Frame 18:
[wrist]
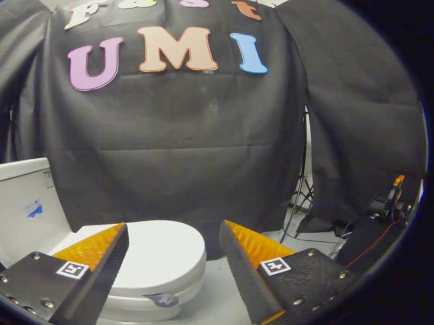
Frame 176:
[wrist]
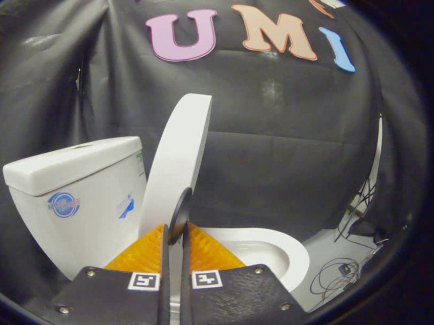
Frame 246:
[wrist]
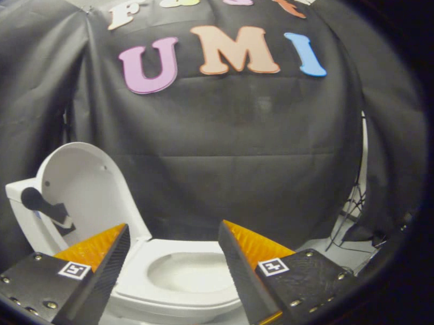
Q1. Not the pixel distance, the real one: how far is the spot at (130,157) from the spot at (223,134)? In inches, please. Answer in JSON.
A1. {"value_in": 17.7}

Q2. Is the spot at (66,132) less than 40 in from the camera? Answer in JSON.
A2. {"value": true}

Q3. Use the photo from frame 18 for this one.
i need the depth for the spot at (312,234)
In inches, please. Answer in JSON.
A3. {"value_in": 35.3}

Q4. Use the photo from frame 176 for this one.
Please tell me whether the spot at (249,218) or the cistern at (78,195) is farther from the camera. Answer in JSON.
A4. {"value": "spot at (249,218)"}

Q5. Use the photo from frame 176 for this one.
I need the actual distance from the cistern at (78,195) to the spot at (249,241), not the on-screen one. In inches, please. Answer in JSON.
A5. {"value_in": 18.0}

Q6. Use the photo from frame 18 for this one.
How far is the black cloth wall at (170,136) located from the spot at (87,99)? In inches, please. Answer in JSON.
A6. {"value_in": 18.3}

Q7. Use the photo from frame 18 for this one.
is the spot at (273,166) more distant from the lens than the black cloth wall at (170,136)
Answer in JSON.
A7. {"value": true}

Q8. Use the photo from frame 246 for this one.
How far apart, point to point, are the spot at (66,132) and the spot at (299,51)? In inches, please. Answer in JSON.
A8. {"value_in": 48.8}

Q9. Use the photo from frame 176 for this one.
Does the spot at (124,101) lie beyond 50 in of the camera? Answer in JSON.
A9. {"value": false}

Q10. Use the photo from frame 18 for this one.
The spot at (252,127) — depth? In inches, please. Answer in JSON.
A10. {"value_in": 30.9}

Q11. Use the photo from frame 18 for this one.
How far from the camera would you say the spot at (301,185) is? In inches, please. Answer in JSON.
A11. {"value_in": 39.1}

